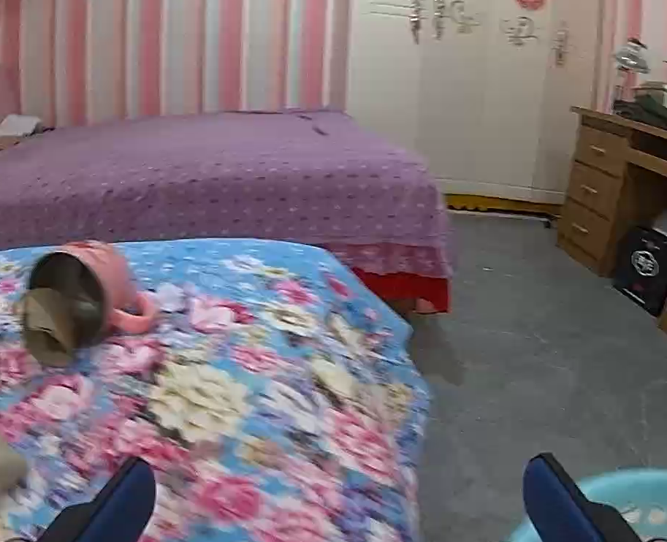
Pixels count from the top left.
Could you estimate how far the wooden desk at (665, 190) is from the camera?
A) 1.592 m
B) 1.055 m
Answer: A
Could you estimate how far pixel (101, 510) is from the camera?
A) 0.030 m
B) 0.075 m
C) 0.019 m
D) 0.047 m
Answer: B
Could you estimate how far pixel (10, 341) is from the camera?
A) 0.594 m
B) 0.298 m
Answer: B
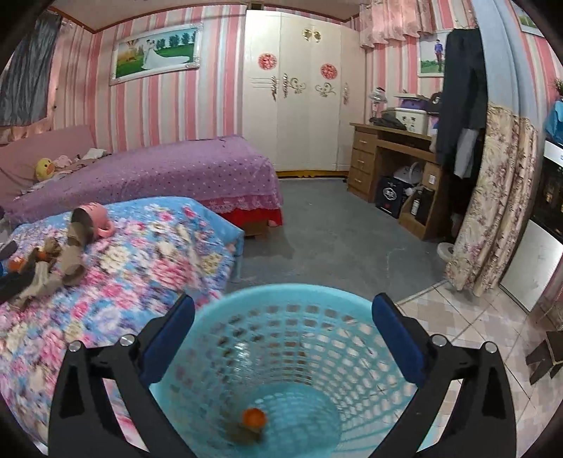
Could you estimate how far pixel (128, 146) is from the camera?
A) 1.273 m
B) 2.275 m
Answer: B
Could you estimate how far pixel (248, 322) is from the camera?
A) 0.130 m
B) 0.040 m
C) 0.236 m
D) 0.072 m
Answer: C
Could you estimate how far the light blue plastic basket at (292, 356) is from the camera?
A) 0.560 m
B) 2.248 m
C) 0.280 m
D) 1.122 m
Answer: C
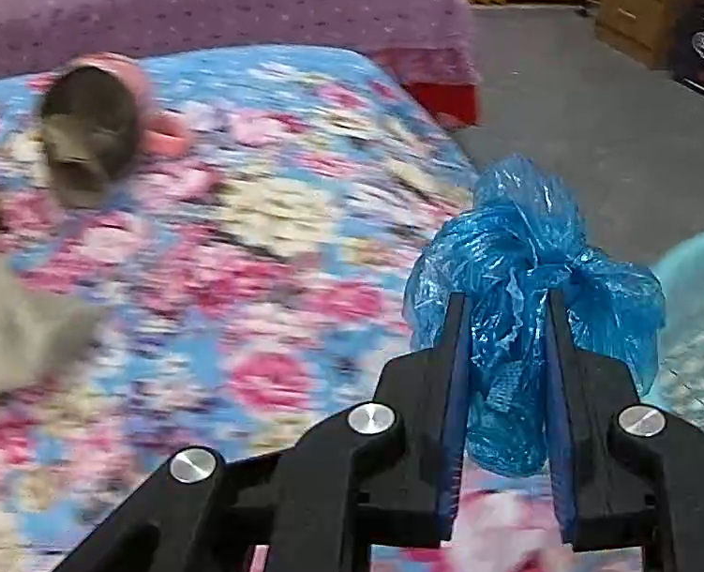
Could you estimate how far the crumpled blue plastic bag at (533, 285) is from the camera?
A) 0.012 m
B) 0.117 m
C) 0.025 m
D) 0.054 m
Answer: B
Could you estimate how far the floral bed at (280, 285) is from the camera?
A) 0.511 m
B) 0.277 m
Answer: B
Could you estimate how far pixel (253, 469) is from the camera?
A) 0.079 m
B) 0.041 m
C) 0.022 m
D) 0.152 m
Answer: A
